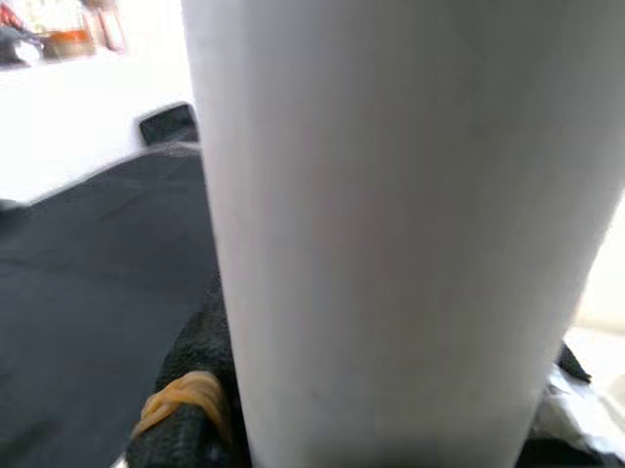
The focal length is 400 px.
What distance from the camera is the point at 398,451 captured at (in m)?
0.06

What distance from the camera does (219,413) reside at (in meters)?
0.06

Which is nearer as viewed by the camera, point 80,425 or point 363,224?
point 363,224

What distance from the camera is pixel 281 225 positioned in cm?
5.1

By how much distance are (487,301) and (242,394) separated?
0.04m

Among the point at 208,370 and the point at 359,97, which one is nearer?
the point at 359,97

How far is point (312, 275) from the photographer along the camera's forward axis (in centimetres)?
5.1

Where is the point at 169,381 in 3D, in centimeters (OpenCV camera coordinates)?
(-2.3, 2.5, 6.3)

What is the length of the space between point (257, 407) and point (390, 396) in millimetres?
21

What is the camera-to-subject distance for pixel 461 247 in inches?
1.83

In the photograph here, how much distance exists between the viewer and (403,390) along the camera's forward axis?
0.06 meters

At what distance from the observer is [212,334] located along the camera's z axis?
6.7cm

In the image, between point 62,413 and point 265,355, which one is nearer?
point 265,355

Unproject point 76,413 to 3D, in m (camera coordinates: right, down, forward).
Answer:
(-0.160, 0.124, 0.263)

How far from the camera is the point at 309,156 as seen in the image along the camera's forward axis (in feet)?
0.15

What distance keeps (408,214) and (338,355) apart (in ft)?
0.07

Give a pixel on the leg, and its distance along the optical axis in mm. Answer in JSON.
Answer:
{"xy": [391, 224], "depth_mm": 46}
